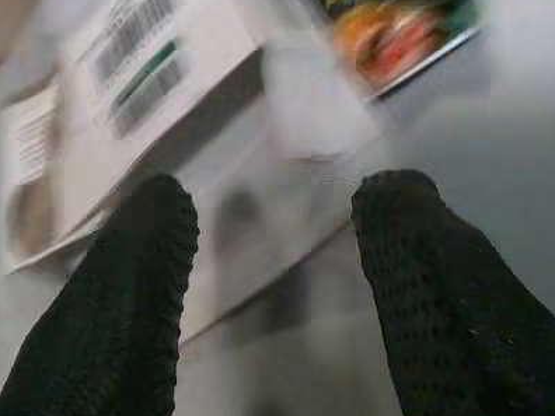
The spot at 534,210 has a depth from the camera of 0.11 metres.
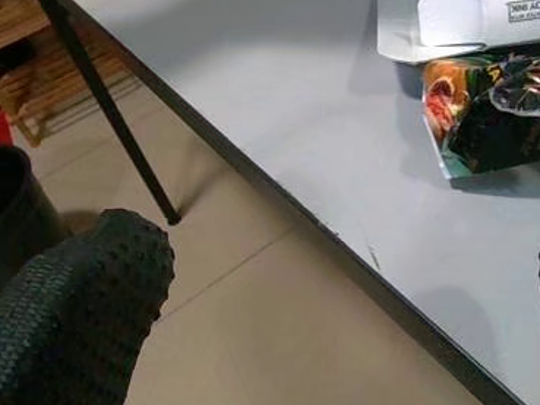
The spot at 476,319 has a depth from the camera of 0.13 metres.
